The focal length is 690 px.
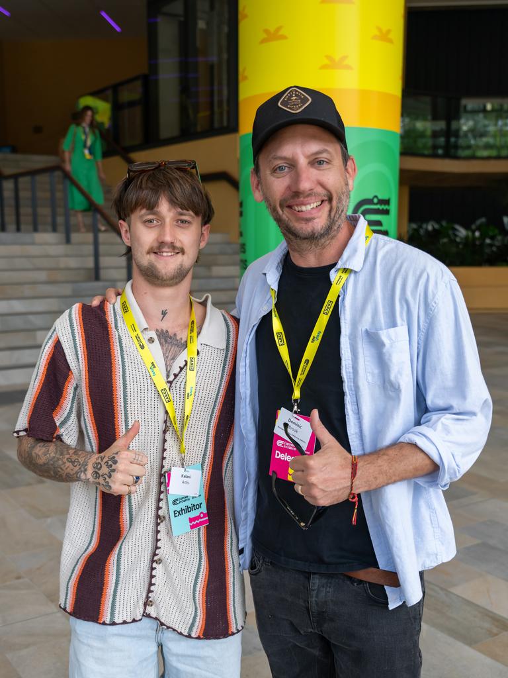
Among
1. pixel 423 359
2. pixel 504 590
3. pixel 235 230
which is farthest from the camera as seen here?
pixel 235 230

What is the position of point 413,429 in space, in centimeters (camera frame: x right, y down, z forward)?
(35, 20, 150)

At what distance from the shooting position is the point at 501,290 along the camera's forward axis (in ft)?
51.5

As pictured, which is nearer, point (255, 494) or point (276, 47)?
point (255, 494)

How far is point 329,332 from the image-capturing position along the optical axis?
1656 mm

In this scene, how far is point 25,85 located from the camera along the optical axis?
808 inches

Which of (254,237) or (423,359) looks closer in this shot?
(423,359)

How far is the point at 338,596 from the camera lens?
5.32ft

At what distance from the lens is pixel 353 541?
1617 millimetres

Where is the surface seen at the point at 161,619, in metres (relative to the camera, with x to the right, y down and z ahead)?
(-0.23, 0.69, 1.69)

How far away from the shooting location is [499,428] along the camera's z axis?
20.4 feet

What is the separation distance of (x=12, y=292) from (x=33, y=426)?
6.87 metres

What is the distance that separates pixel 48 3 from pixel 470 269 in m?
11.7

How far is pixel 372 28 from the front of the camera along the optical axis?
15.8ft

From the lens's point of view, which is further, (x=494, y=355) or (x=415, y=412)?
(x=494, y=355)

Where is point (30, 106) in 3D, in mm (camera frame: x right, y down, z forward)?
(-6715, -6994, 20609)

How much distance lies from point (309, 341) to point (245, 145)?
3.82 m

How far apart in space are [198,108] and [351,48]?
793 centimetres

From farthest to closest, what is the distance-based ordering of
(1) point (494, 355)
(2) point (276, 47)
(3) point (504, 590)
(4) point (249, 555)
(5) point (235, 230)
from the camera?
(5) point (235, 230)
(1) point (494, 355)
(2) point (276, 47)
(3) point (504, 590)
(4) point (249, 555)

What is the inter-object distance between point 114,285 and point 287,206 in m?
7.29

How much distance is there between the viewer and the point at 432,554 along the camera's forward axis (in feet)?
5.20

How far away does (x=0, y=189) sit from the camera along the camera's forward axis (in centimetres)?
941

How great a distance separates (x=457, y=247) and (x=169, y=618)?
49.9ft
